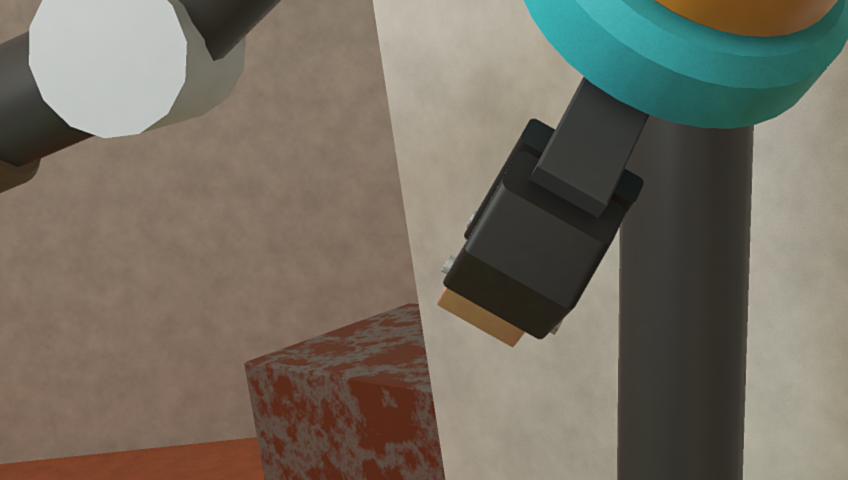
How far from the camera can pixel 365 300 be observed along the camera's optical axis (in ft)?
12.044

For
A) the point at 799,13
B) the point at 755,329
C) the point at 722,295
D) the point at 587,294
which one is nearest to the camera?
the point at 799,13

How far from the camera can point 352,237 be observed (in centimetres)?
364.1

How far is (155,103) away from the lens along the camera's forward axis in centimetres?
48.4

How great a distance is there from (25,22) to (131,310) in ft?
2.871

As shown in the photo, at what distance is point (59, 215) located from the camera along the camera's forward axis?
3.731 meters

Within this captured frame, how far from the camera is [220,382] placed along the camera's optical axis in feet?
12.368

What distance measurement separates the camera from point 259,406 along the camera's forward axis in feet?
8.099

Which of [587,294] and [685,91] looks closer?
[685,91]

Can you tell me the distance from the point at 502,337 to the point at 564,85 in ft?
1.515

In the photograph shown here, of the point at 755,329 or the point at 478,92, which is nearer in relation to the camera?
the point at 755,329

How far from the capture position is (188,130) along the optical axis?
363.9cm

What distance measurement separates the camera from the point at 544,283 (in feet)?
0.906

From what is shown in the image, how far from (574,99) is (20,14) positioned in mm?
3598

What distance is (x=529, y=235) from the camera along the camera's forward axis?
0.904 feet

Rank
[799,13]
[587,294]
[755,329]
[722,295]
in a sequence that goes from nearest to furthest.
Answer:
[799,13] → [722,295] → [755,329] → [587,294]

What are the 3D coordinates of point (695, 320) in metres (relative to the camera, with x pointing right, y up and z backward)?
(0.101, -0.030, -0.477)

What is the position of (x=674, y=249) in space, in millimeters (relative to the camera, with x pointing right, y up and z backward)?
(92, -4, -473)

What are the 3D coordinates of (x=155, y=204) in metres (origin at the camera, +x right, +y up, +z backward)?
(-0.772, 0.102, -3.691)

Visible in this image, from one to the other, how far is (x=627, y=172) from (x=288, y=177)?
337.4cm

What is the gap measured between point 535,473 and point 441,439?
0.291 ft

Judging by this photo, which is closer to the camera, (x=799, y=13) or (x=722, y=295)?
(x=799, y=13)

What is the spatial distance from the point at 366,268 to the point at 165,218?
599 millimetres
